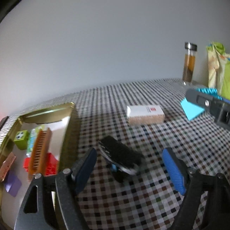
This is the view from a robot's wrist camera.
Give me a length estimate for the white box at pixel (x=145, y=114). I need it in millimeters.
80
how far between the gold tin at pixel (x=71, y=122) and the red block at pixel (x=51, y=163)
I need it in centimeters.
8.4
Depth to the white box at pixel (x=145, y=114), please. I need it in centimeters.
21.9
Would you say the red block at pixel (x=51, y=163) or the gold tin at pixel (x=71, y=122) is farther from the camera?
gold tin
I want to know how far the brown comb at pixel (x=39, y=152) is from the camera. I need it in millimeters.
109
